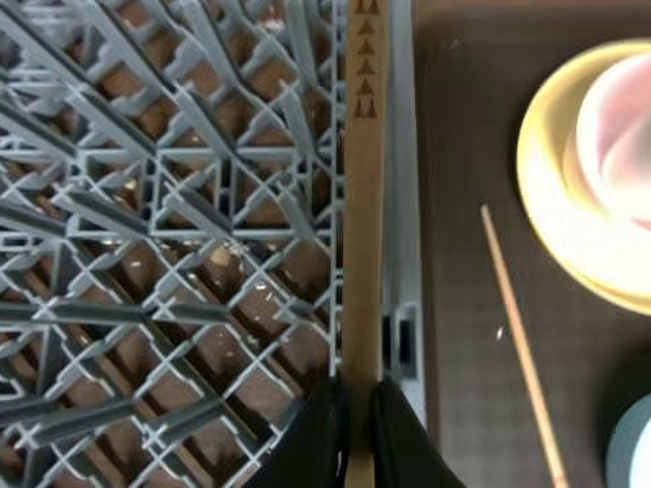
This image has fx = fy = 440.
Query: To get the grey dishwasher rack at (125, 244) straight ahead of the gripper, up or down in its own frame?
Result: down
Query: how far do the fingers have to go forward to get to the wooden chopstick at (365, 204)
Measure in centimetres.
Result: 1
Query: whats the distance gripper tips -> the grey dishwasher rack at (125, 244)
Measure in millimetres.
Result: 243
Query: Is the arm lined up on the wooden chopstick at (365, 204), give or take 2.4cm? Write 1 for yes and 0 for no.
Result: 0
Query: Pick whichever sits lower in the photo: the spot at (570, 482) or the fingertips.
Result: the spot at (570, 482)
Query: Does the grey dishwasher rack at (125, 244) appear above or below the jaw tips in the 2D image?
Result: above
